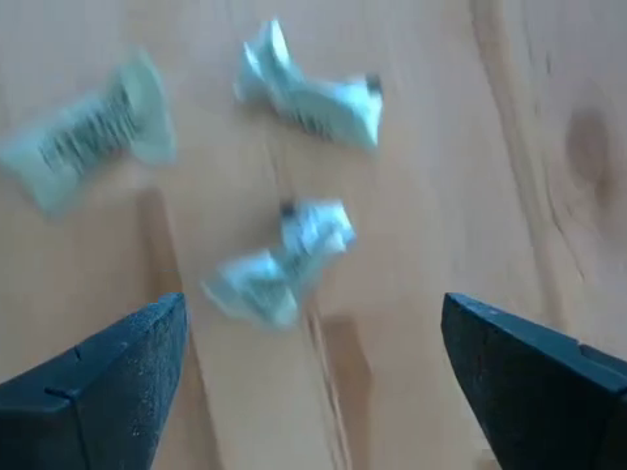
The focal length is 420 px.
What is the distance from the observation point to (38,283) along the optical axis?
0.448 ft

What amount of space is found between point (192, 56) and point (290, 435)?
13.7 cm

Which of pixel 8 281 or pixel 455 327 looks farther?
pixel 8 281

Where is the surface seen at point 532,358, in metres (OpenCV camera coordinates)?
(0.038, 0.022, 0.077)

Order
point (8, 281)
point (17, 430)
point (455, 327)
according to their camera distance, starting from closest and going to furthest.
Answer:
point (17, 430), point (455, 327), point (8, 281)

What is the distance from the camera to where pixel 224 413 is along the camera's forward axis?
0.145 metres

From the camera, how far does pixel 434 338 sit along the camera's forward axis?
0.156 meters

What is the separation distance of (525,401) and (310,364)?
0.082 meters

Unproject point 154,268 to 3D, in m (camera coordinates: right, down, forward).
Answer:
(-0.055, 0.011, 0.142)

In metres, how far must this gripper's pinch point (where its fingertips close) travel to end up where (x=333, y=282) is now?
0.042

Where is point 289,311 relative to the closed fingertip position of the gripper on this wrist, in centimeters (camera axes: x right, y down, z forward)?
(-1.0, 0.7, 3.4)

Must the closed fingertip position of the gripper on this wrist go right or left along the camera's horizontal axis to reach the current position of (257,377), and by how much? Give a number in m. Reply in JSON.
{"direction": "left", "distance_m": 0.021}

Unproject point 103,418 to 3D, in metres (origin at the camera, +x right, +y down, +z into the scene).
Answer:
(-0.033, 0.029, 0.064)

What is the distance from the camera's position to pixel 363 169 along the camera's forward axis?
153 millimetres

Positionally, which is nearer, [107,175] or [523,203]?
[107,175]

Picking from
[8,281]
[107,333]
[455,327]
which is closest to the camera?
[107,333]

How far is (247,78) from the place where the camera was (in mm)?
145

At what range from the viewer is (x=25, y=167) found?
0.132 meters

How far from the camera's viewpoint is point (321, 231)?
13.9 cm

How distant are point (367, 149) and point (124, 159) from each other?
8.4 centimetres

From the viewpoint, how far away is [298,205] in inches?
5.83

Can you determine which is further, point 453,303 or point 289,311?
point 289,311

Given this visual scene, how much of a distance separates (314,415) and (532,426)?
0.086 metres

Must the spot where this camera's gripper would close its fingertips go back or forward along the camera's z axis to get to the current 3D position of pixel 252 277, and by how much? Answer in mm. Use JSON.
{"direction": "forward", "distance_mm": 27}

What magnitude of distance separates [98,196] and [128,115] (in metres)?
0.029

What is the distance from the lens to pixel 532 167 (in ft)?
0.530
